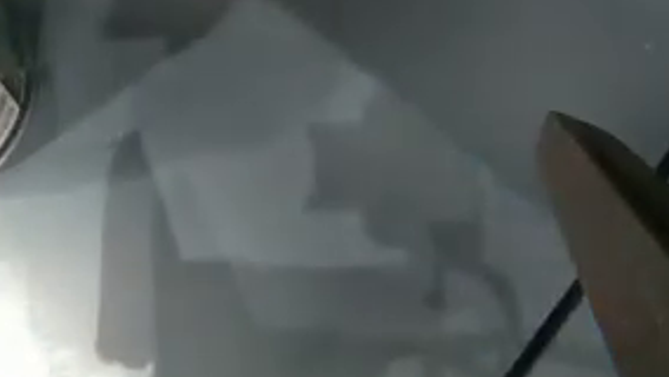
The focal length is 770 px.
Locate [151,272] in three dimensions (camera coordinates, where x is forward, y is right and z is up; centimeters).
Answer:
(22.7, -5.5, -2.5)

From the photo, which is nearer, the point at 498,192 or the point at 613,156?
the point at 613,156

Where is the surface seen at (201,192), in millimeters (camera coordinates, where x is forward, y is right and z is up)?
(234, -41, -1)

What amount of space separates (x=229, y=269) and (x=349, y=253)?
37 mm

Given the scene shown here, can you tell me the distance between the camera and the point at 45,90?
0.755 feet

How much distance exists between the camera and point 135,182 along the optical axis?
0.757 ft

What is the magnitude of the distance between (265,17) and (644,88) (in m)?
0.127

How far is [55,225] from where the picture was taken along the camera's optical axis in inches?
8.81

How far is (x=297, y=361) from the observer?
231 mm

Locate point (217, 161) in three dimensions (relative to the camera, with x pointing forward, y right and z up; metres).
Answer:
(0.238, -0.037, 0.008)

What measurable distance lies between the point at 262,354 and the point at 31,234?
0.256 ft

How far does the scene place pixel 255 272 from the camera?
234mm

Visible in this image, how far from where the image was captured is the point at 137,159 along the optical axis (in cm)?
23.2

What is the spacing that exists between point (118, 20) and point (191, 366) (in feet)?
0.366

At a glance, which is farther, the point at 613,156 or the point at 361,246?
the point at 361,246

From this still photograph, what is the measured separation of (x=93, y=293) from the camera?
0.731ft

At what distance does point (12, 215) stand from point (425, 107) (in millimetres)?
135

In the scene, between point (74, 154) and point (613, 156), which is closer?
point (613, 156)

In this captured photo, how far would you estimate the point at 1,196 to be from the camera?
222 millimetres

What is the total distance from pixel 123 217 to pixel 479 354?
0.375 feet

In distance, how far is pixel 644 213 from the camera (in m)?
0.105
